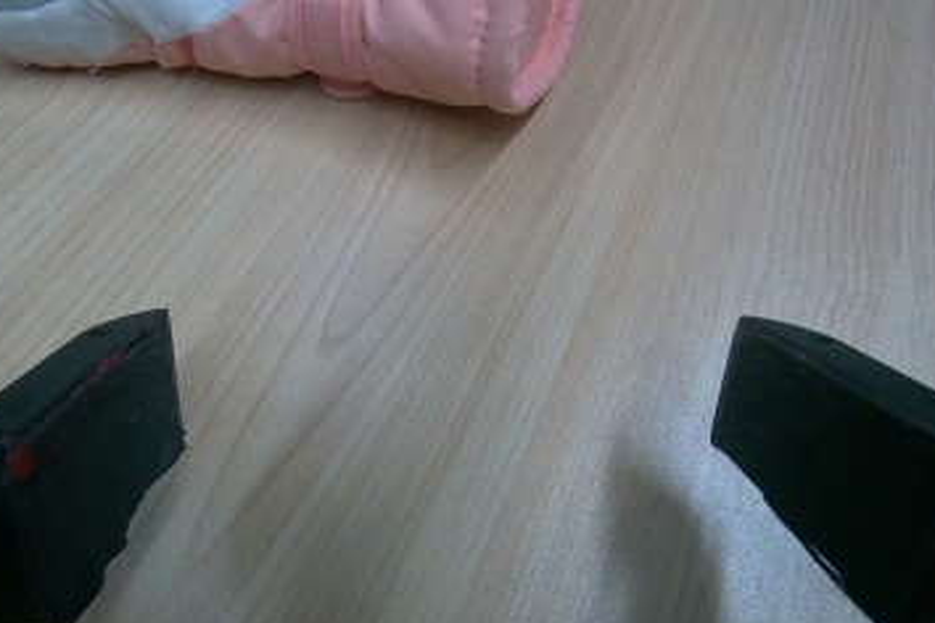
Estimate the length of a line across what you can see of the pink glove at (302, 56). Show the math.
Physical size ≈ 17.4 cm
Opposite edges: (11, 56), (563, 56)
Size in pixels = 563 - 11 = 552 px
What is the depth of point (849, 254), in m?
0.13
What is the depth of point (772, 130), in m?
0.15
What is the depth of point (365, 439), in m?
0.11
